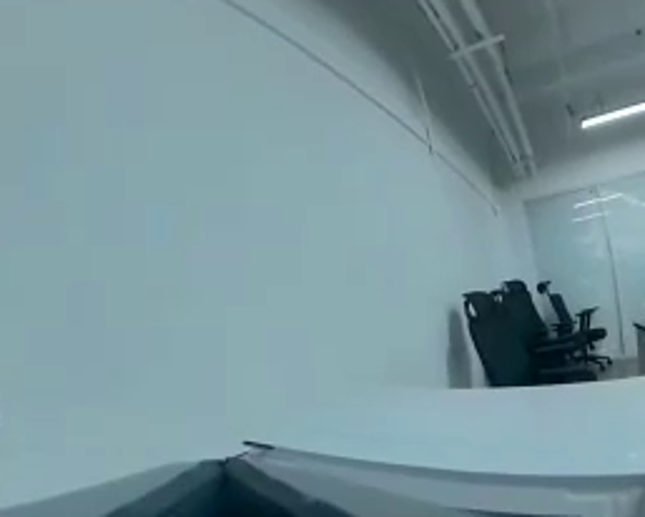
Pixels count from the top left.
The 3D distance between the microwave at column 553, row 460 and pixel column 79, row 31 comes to 0.975 m.
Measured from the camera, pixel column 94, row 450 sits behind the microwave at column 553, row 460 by 0.244 m.
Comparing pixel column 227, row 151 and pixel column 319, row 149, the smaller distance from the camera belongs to pixel column 227, row 151.
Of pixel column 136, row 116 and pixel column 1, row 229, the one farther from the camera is pixel column 136, row 116.
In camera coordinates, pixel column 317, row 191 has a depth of 1.226 m.
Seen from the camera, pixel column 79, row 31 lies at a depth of 0.614 m.
